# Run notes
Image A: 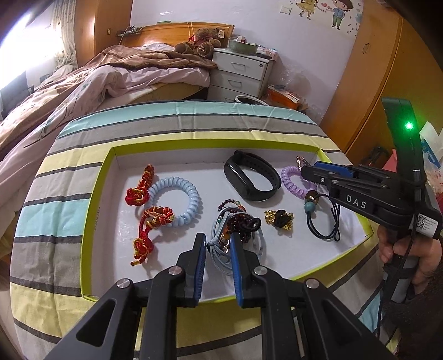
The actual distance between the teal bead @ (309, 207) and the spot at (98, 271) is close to 210 millimeters.
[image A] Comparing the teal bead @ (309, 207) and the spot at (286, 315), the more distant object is the teal bead @ (309, 207).
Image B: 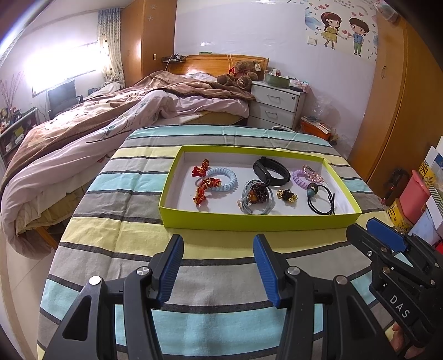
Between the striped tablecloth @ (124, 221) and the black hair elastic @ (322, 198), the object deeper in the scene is the black hair elastic.
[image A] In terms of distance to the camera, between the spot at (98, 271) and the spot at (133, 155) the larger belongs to the spot at (133, 155).
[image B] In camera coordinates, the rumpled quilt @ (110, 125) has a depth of 545 millimeters.
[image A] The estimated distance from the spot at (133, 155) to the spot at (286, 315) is 189 millimeters.
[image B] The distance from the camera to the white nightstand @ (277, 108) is 1138 millimeters.
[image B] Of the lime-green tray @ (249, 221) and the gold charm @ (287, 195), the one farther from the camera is the gold charm.
